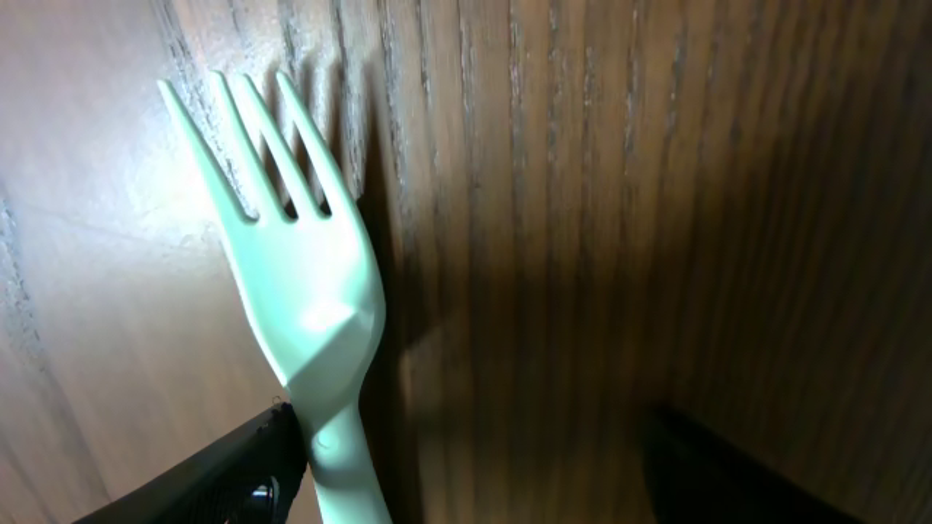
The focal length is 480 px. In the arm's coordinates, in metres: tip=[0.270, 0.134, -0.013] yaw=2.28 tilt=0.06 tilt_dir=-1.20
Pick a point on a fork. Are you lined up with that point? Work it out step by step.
Fork: pixel (302, 261)
Spot straight below the gripper: (465, 419)
Offset right in the picture ≈ -0.028 m
Offset up in the picture ≈ 0.037 m
Picture right, in the arm's axes = (cos(yaw), sin(yaw)) = (cos(2.28), sin(2.28)) = (-0.651, 0.759)
Picture up, in the arm's axes = (-sin(yaw), cos(yaw)) = (-0.759, -0.651)
Move = offset right × picture right + offset up × picture up = -0.028 × (-0.651, 0.759) + 0.037 × (-0.759, -0.651) = (-0.010, -0.045) m
Target = tip + move = (0.270, 0.134) + (-0.010, -0.045) = (0.260, 0.089) m
Length of the move = √((-0.010)² + (-0.045)²) = 0.046 m
Lined up (within 0.02 m)? 0.046 ≥ 0.02, so no
